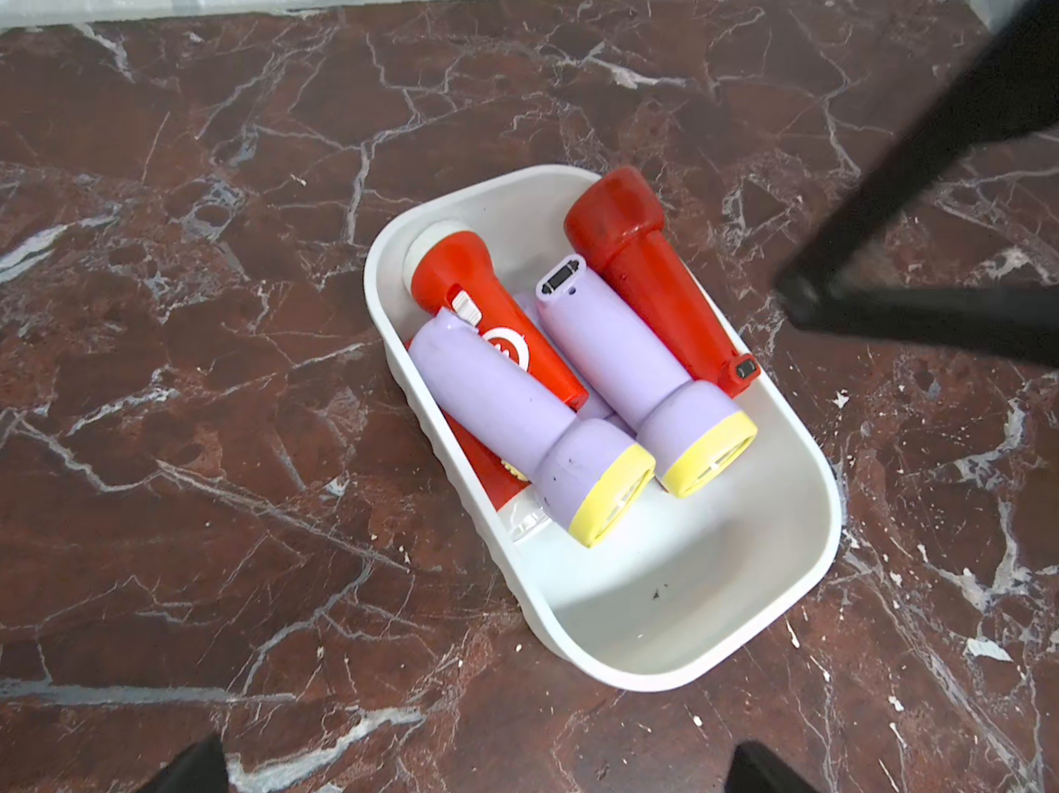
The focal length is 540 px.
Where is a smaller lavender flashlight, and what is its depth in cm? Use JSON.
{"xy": [582, 460], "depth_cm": 21.2}
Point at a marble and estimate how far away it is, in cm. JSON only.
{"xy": [92, 526], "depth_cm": 26.3}
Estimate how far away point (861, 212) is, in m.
0.101
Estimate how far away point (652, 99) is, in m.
0.434
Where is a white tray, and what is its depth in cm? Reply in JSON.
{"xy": [645, 606], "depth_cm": 28.8}
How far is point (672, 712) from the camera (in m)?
0.274
